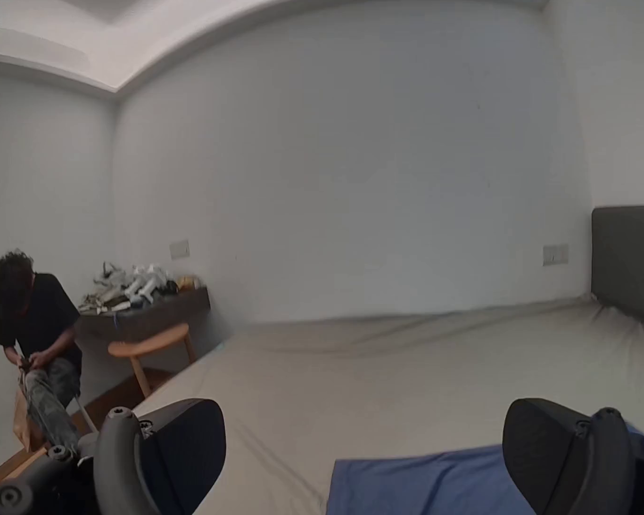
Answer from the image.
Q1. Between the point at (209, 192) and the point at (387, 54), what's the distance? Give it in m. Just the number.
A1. 1.25

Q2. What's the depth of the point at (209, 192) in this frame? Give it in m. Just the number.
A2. 1.50

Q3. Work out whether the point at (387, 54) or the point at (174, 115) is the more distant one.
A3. point at (174, 115)

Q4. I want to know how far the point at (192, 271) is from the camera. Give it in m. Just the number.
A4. 1.60

